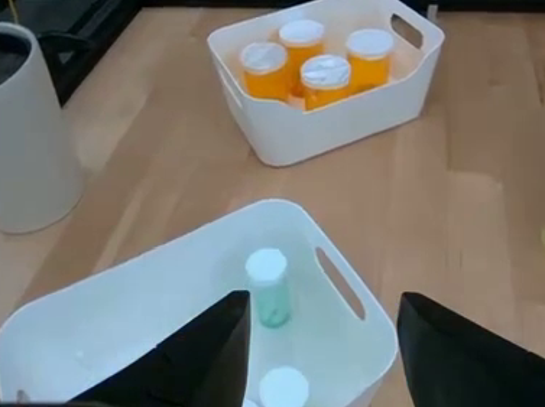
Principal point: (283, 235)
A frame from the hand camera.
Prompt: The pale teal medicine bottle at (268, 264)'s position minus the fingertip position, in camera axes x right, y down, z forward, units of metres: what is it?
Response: (-0.020, -0.001, 0.189)

